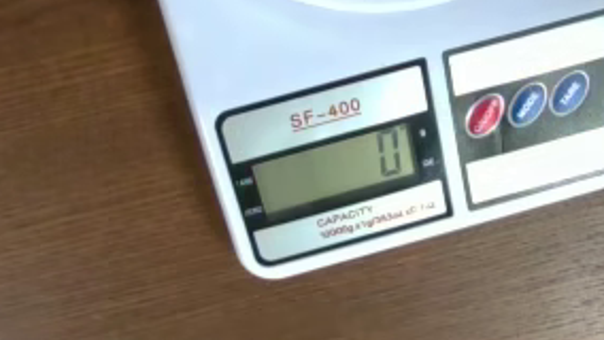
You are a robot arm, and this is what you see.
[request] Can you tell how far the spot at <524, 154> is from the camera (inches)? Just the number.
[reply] 9.0
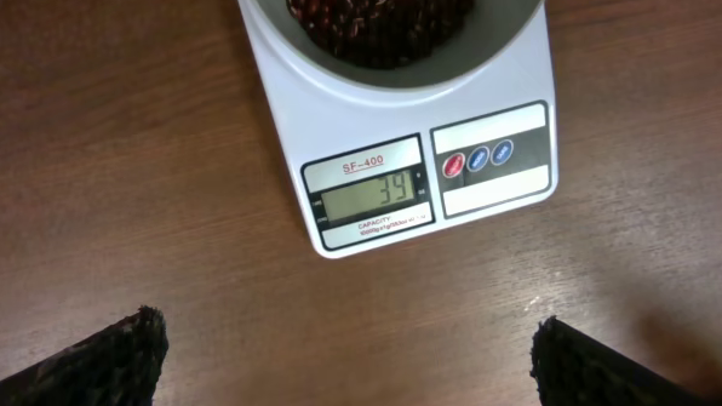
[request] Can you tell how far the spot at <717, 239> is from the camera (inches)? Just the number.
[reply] 11.0
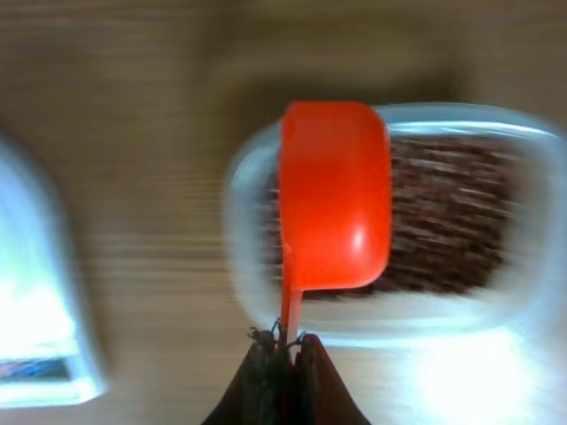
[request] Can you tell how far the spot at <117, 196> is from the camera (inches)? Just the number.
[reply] 10.4
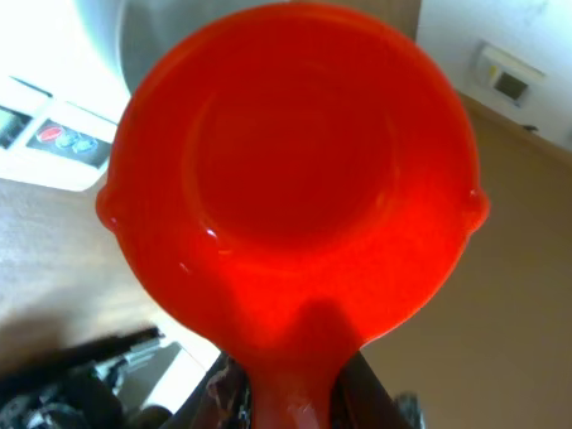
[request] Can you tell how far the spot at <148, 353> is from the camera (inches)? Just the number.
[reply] 24.4
